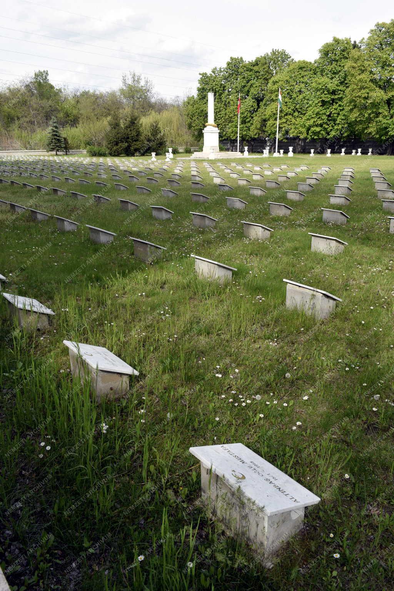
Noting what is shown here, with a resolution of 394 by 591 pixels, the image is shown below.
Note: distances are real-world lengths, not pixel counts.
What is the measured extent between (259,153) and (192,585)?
2449 inches

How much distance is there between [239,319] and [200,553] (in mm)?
3143

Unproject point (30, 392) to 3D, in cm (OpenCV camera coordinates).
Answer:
(-156, 91, 371)

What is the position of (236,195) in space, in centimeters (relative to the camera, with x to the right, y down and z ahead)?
(151, -387, 1531)

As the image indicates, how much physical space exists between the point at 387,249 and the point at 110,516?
25.3ft

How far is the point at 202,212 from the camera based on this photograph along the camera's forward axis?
1273cm

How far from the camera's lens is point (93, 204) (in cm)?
1377

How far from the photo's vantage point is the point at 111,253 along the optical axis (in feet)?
28.1

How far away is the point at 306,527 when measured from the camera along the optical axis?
249 cm

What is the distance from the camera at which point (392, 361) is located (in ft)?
14.0

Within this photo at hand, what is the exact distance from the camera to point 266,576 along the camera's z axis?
7.13 feet

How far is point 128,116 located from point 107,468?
177 ft

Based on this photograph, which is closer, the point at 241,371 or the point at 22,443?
the point at 22,443

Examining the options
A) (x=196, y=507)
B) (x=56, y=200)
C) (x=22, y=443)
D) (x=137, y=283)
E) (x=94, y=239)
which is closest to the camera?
(x=196, y=507)

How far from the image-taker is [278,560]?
7.29 feet

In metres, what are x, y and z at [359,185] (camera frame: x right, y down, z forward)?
(6.90, -4.65, 16.77)

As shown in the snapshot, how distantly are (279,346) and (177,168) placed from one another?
23.6 meters

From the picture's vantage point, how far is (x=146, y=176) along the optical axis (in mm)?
22422

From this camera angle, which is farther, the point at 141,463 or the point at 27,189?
the point at 27,189

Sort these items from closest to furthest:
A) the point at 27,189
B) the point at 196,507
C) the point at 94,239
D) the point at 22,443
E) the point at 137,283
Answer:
1. the point at 196,507
2. the point at 22,443
3. the point at 137,283
4. the point at 94,239
5. the point at 27,189

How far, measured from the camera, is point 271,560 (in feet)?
7.28

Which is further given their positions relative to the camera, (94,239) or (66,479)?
(94,239)

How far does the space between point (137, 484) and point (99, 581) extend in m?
0.69
